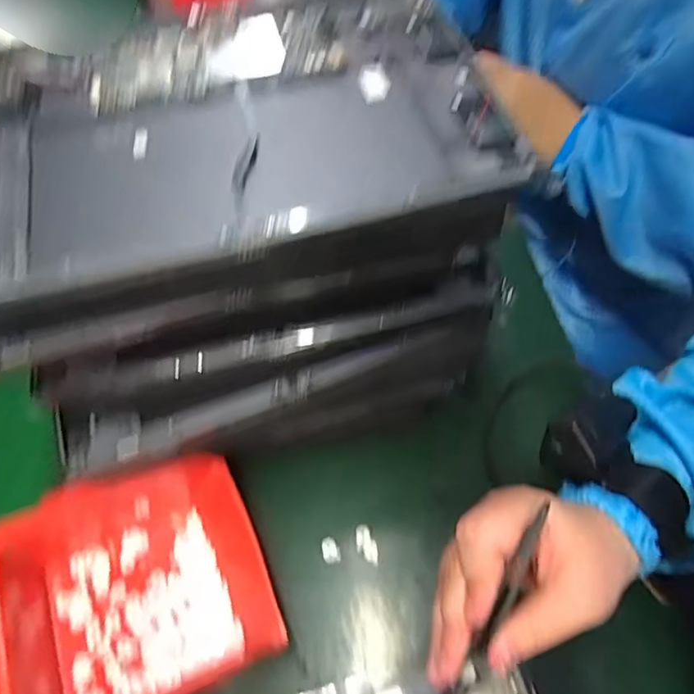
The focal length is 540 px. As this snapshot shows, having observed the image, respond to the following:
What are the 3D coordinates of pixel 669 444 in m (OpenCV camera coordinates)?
(0.189, 0.057, 0.302)

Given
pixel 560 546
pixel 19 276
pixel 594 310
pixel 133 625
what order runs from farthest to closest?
pixel 594 310 → pixel 133 625 → pixel 560 546 → pixel 19 276

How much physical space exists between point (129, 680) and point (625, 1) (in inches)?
23.13

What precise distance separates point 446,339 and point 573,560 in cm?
13.7

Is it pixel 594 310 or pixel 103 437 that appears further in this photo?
pixel 594 310

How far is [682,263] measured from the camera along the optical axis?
460 millimetres

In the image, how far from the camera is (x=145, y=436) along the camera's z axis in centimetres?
30.1

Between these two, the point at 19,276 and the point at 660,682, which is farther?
the point at 660,682

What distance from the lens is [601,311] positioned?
2.043 feet

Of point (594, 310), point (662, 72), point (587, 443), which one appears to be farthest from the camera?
point (594, 310)

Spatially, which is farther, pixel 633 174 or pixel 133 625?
pixel 633 174

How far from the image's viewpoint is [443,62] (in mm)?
285

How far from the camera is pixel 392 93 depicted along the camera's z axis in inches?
10.82

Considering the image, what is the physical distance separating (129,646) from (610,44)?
565 mm

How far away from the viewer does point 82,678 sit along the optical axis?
1.017 feet

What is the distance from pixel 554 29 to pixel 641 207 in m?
0.20

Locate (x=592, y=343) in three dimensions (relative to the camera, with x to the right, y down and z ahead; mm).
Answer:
(303, -2, 650)

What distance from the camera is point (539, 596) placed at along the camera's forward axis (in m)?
0.24

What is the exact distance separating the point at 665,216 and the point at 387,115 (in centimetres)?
30.5

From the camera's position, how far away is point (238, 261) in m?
0.23

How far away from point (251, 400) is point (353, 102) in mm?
163

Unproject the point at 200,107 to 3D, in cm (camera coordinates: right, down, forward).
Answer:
(-6.9, -11.4, 27.7)

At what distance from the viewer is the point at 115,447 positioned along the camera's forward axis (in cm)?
29.8
